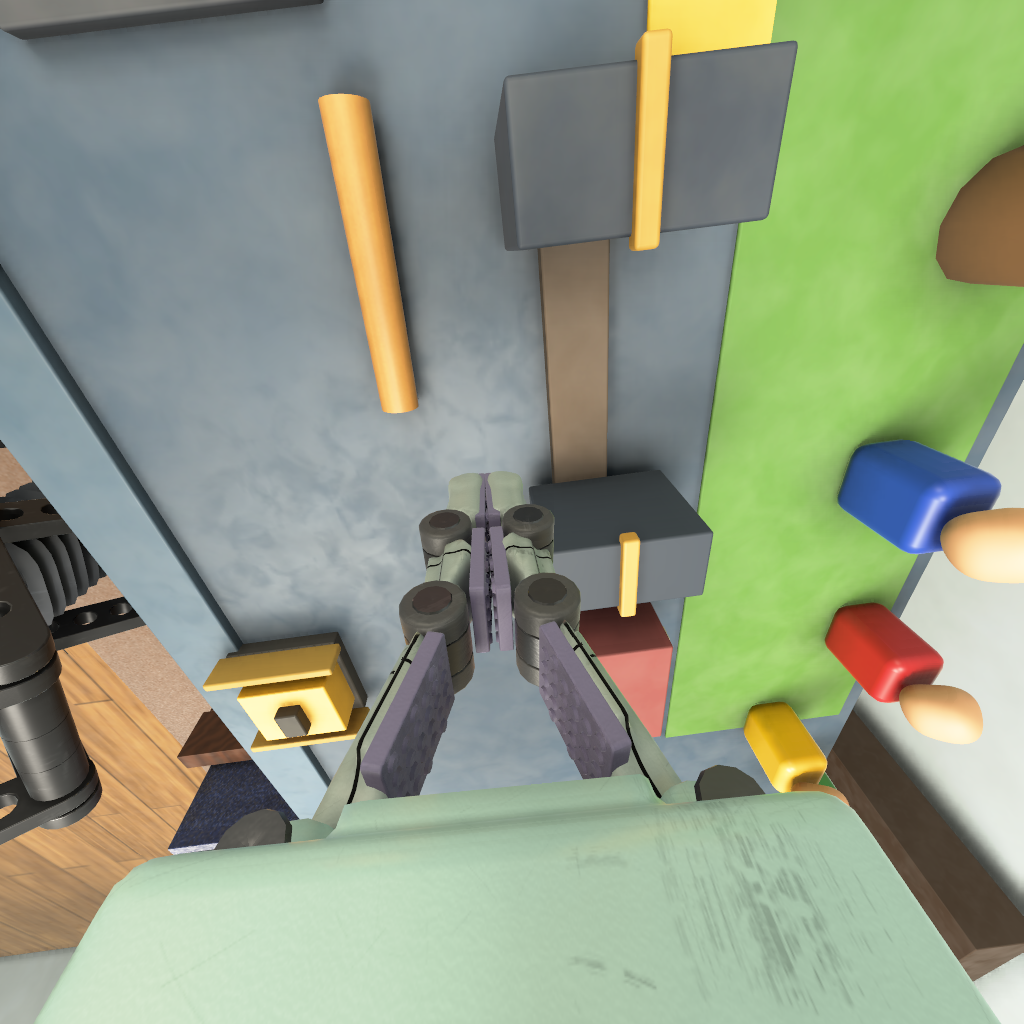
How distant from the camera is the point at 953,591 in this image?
2.777ft

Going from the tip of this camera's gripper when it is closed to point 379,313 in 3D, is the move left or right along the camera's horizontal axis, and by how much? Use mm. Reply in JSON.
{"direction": "left", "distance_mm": 68}

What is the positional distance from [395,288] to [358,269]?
0.068 feet

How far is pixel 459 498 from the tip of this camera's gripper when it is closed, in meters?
0.014

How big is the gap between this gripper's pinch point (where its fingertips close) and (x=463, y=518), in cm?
2.0

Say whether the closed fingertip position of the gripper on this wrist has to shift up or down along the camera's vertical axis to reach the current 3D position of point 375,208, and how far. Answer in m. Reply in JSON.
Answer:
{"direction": "up", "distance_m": 0.161}

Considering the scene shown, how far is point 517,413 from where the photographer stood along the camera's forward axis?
0.303 metres

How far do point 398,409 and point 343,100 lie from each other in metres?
0.145

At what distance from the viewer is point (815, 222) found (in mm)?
252

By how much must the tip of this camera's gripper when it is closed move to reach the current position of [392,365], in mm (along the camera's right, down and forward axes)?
(-65, -93, 118)

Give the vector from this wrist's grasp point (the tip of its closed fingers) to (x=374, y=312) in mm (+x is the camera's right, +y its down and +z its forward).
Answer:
(-70, -118, 102)

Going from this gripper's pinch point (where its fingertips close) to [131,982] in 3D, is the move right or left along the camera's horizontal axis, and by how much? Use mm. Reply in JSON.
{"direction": "left", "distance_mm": 24}

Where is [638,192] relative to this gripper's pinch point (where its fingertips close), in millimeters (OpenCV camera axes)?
(54, -121, 16)

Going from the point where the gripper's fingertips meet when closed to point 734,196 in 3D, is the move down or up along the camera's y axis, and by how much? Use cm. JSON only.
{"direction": "up", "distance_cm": 12.5}

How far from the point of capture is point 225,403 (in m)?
0.285

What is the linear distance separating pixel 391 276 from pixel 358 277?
18 millimetres

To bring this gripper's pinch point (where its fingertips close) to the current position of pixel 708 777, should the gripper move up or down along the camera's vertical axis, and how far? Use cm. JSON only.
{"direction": "down", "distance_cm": 2.7}

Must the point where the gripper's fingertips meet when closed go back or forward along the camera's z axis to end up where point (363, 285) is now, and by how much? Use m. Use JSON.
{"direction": "forward", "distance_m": 0.096}

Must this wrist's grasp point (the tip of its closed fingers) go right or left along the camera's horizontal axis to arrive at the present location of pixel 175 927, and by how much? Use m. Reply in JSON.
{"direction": "left", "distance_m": 0.022}

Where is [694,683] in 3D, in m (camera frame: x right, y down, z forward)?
(0.204, 0.192, 0.476)
